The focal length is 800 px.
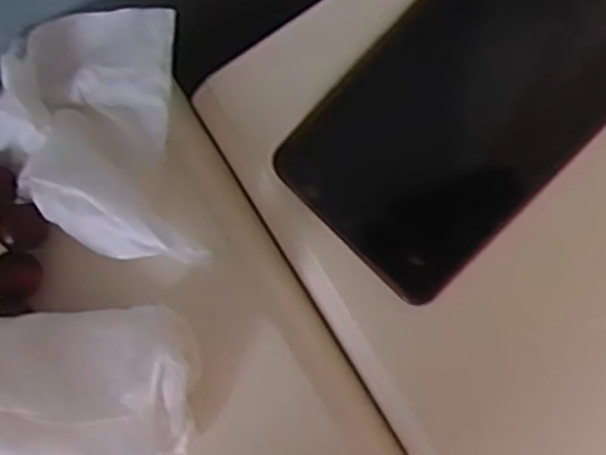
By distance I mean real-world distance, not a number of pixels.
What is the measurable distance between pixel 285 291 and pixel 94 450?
3.58 inches

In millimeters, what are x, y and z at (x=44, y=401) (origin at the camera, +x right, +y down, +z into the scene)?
(-93, 63, 294)

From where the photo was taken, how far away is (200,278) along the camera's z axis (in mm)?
301

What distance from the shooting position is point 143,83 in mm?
294

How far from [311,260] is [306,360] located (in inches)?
1.49

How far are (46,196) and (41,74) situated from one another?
0.156 feet

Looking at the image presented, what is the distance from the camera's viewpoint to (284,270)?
0.31m

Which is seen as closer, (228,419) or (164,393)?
(164,393)

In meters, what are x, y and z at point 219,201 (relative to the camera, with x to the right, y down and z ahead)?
(-0.032, -0.010, 0.313)

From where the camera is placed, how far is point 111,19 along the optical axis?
0.966ft

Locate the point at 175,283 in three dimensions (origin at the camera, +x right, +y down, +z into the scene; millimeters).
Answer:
(-48, 21, 302)

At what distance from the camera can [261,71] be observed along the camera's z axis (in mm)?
308

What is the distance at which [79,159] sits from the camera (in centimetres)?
30.0

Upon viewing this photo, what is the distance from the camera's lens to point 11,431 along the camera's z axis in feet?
0.95

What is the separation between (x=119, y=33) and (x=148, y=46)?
1.2cm

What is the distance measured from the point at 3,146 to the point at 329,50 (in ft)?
0.43

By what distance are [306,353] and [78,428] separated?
8.8cm

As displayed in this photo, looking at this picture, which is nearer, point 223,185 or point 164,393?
point 164,393

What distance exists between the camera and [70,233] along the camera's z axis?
0.30 metres

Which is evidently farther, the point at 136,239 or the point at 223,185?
the point at 223,185

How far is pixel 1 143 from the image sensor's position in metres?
0.31
